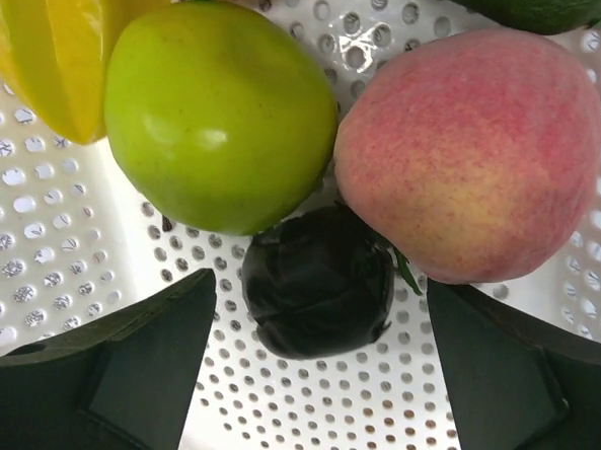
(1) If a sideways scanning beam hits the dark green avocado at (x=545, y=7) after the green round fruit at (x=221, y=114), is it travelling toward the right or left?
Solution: right
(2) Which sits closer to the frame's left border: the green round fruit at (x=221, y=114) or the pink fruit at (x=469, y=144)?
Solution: the green round fruit
